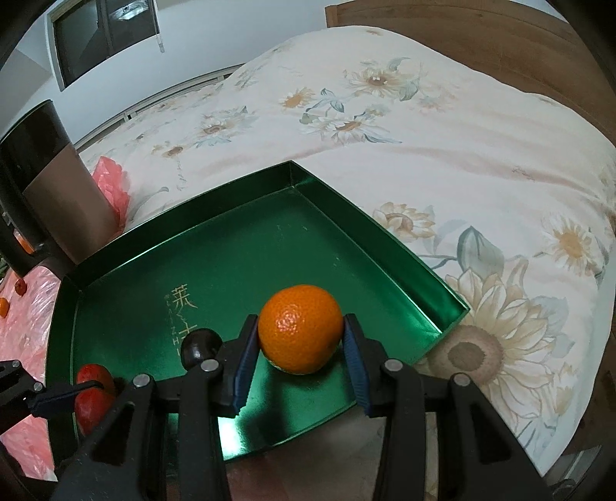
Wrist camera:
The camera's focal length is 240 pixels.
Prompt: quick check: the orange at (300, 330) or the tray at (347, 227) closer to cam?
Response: orange

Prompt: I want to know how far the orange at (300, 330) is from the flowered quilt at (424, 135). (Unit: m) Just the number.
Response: 0.334

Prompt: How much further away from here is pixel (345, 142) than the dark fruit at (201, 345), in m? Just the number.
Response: 0.177

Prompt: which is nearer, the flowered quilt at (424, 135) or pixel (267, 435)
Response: pixel (267, 435)

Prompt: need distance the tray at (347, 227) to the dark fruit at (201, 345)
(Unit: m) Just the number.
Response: 0.140

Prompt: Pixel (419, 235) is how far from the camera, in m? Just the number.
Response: 0.174

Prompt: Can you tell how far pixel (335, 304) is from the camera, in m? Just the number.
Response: 0.109

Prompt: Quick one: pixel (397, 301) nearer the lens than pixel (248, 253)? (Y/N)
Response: Y.

